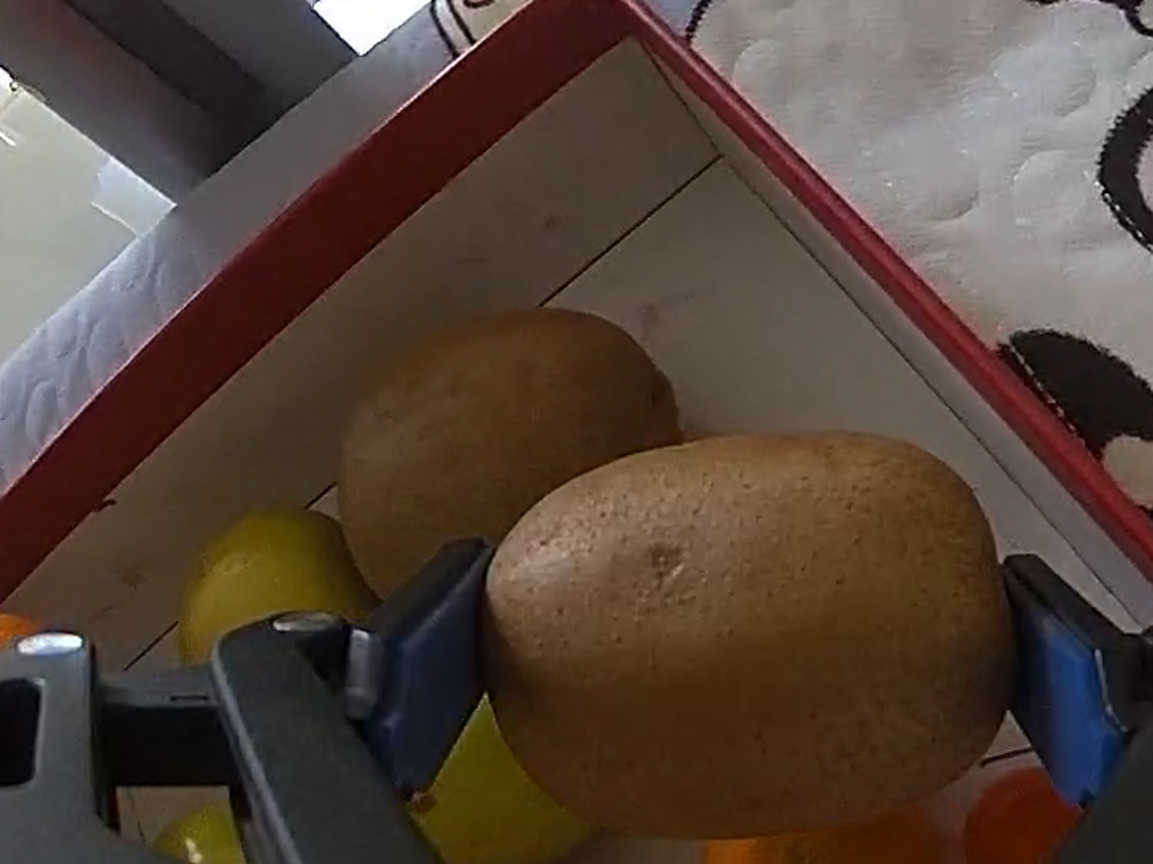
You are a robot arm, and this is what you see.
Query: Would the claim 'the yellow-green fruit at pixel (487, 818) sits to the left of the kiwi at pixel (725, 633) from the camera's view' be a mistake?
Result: no
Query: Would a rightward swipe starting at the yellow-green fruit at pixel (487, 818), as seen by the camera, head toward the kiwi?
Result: yes
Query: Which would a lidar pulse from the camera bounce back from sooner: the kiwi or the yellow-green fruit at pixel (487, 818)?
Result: the kiwi
